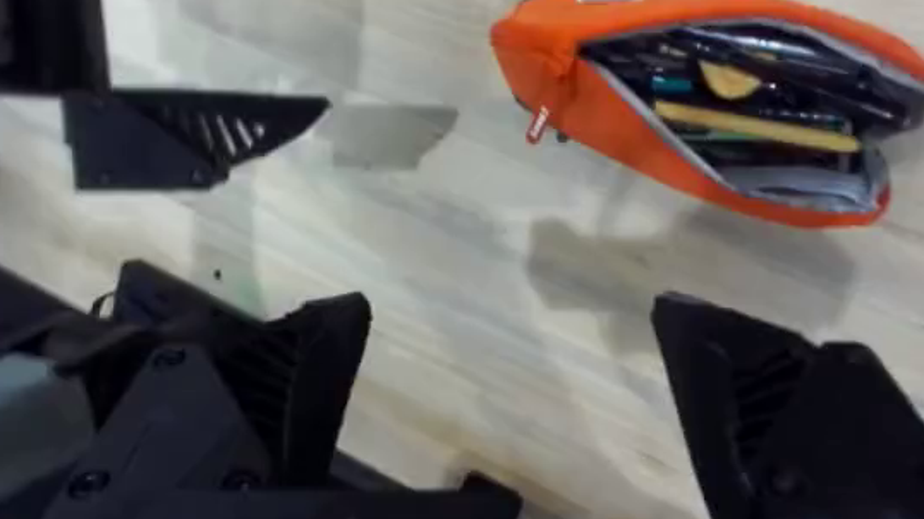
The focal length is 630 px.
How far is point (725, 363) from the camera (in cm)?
12.9
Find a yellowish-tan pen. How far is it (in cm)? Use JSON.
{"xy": [756, 128], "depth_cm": 33.9}
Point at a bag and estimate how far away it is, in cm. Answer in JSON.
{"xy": [636, 121], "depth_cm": 30.8}
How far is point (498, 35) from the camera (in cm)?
33.7
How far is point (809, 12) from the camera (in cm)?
27.5
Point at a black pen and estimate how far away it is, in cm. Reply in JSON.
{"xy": [730, 54], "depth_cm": 33.1}
